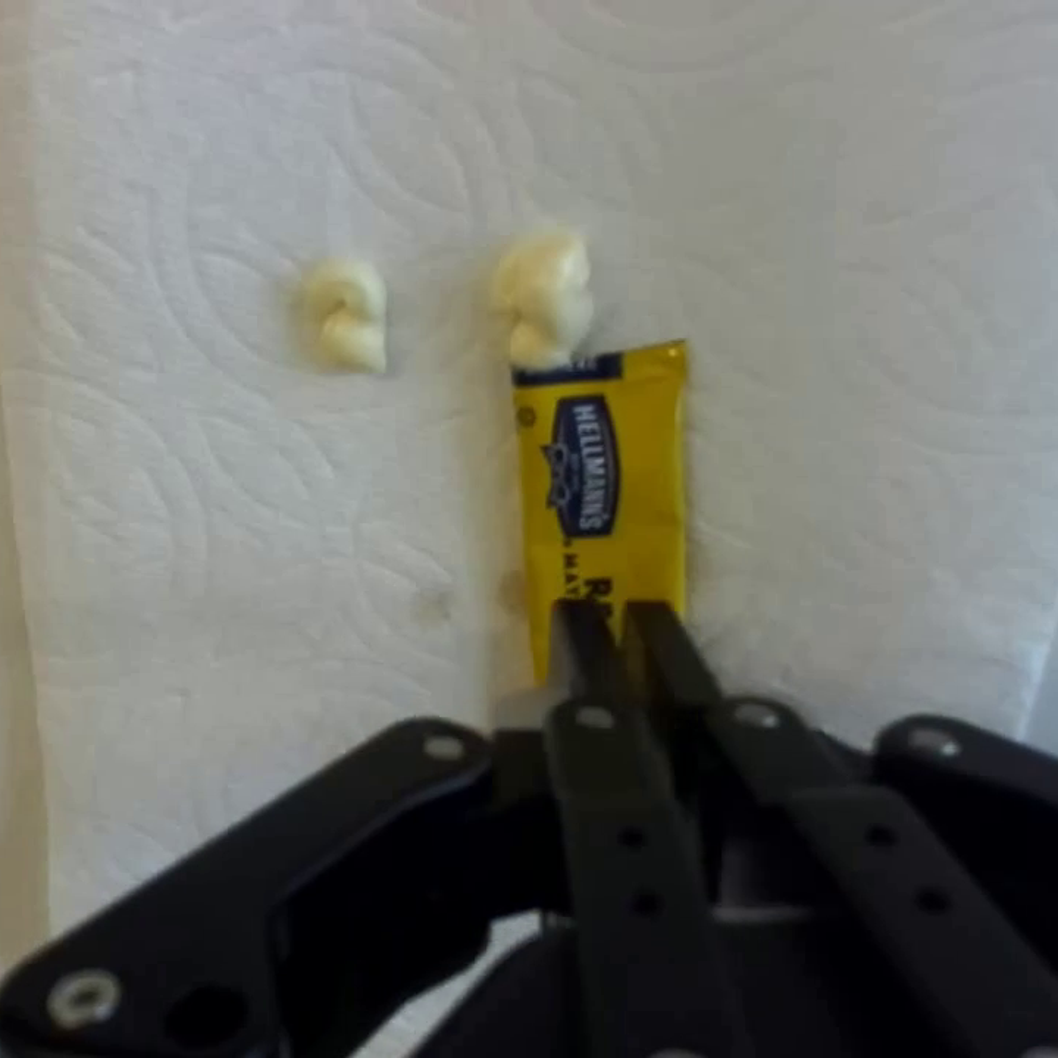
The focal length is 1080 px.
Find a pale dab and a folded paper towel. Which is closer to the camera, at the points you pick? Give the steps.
Pale dab: at (545, 300), depth ~ 17.2 cm
Folded paper towel: at (240, 661), depth ~ 20.1 cm
Comparison: 17.2 < 20.1
Closer to the camera: pale dab
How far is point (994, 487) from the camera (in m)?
0.17
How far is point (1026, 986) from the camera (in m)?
0.08
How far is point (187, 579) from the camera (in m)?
0.20
